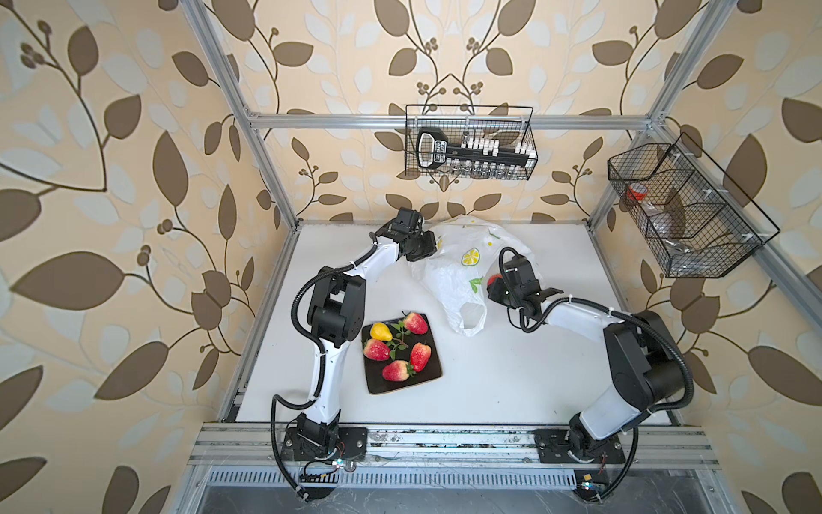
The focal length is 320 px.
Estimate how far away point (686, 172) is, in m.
0.780
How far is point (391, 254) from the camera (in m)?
0.725
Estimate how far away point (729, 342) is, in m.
0.710
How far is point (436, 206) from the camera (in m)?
1.215
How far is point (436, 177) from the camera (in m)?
1.116
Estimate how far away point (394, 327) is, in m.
0.894
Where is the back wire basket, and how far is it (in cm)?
(445, 148), 85.2 cm
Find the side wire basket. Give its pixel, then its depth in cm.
(698, 224), 73.9 cm
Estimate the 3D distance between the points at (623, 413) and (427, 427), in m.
0.443
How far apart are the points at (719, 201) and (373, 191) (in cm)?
96.3
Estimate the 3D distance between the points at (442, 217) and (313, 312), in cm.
76.0
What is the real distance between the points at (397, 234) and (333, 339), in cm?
29.7
